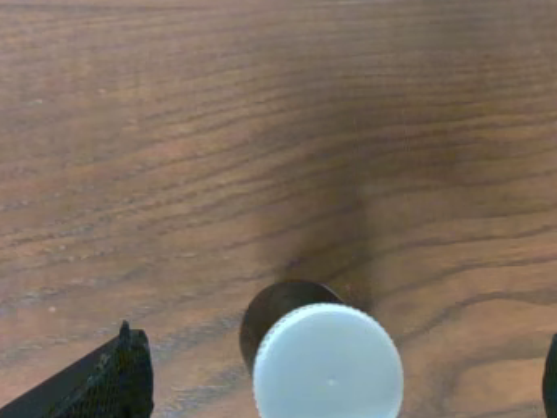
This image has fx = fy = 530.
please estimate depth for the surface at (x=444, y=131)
9.1 inches
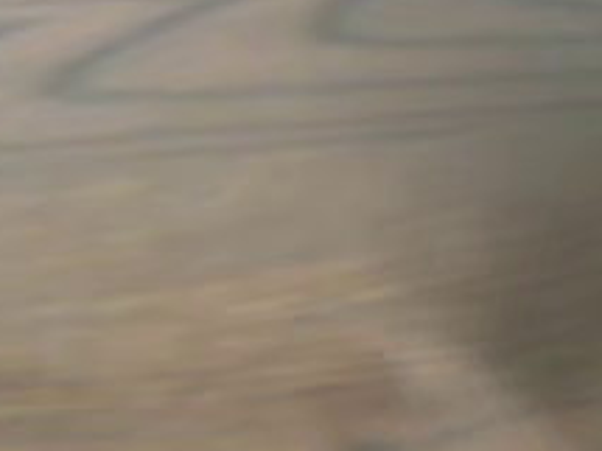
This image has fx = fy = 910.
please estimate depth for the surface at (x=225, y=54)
17.8 inches
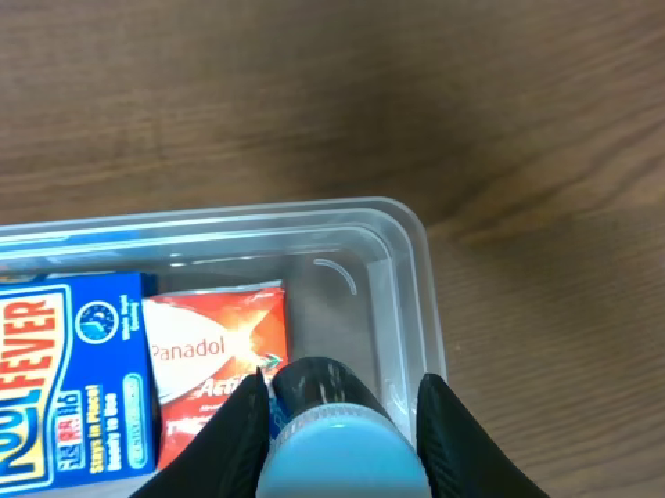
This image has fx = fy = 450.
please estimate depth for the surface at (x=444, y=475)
2.8 inches
